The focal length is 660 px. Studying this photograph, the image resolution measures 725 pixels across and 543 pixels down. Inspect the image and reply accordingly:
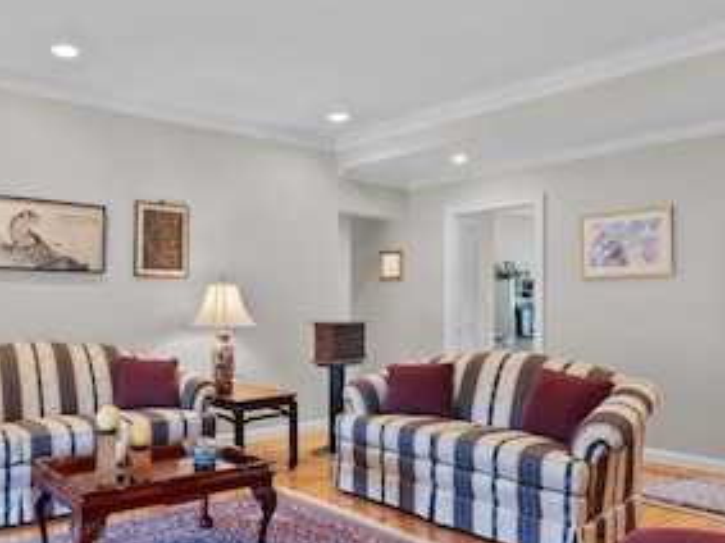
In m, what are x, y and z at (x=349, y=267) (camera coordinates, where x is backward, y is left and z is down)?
(-7.25, 0.21, -0.03)

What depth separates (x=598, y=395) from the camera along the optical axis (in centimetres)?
351

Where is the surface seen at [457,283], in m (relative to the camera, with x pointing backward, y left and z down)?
(-6.61, -0.82, 0.13)

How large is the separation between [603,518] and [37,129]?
154 inches

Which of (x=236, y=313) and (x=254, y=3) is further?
(x=236, y=313)

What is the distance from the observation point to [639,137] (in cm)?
528

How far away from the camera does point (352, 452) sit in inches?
155

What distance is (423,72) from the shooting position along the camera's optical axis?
438cm

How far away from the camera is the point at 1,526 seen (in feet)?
10.0

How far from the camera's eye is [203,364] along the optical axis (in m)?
5.00

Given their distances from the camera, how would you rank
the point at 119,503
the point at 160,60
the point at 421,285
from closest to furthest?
1. the point at 119,503
2. the point at 160,60
3. the point at 421,285

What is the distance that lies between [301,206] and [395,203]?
1358mm

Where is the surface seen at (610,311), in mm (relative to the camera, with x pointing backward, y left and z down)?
(-5503, -1803, 321)

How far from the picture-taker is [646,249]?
17.4 feet

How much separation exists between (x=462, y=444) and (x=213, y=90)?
9.18 ft

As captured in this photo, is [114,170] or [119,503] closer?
[119,503]

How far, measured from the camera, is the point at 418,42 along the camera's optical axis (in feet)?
12.7

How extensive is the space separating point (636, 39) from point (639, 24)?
21 centimetres

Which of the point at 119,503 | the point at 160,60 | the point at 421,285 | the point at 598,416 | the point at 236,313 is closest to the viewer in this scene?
the point at 119,503

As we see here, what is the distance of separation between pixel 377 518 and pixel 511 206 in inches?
135

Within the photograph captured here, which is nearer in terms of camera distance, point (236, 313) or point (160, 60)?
point (160, 60)

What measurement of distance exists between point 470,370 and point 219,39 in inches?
94.8

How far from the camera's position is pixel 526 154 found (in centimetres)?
571
